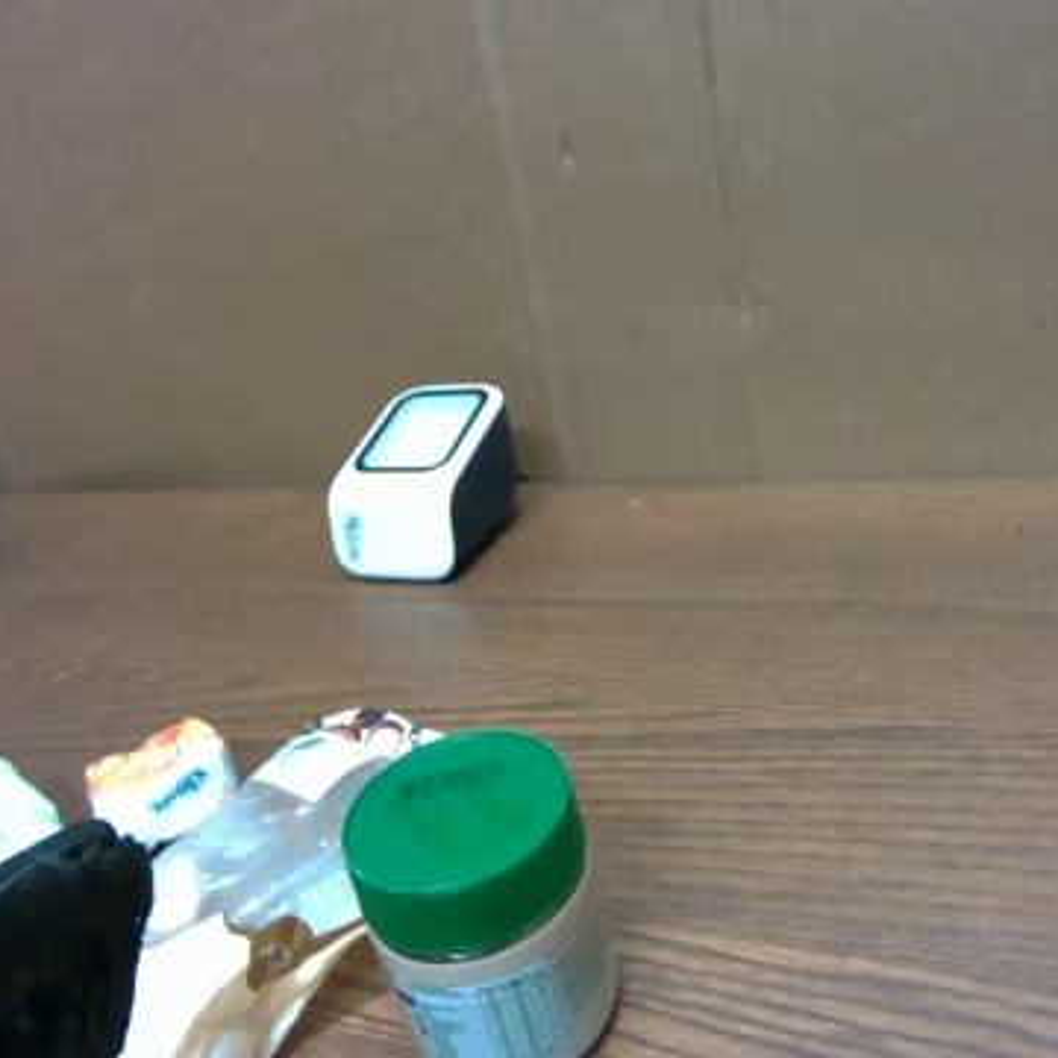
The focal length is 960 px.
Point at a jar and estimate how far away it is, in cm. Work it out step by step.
Location: (465, 839)
Endpoints: (373, 931), (593, 876)
Apparent span = sqrt((593 - 373)^2 + (931 - 876)^2) = 227 px
Real span: about 6.0 cm
Distance = focal length * real span / apparent span = 960 * 6.0 / 227 = 25.4 cm
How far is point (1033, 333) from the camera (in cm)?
55.4
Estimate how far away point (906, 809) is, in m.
0.354
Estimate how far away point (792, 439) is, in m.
0.634
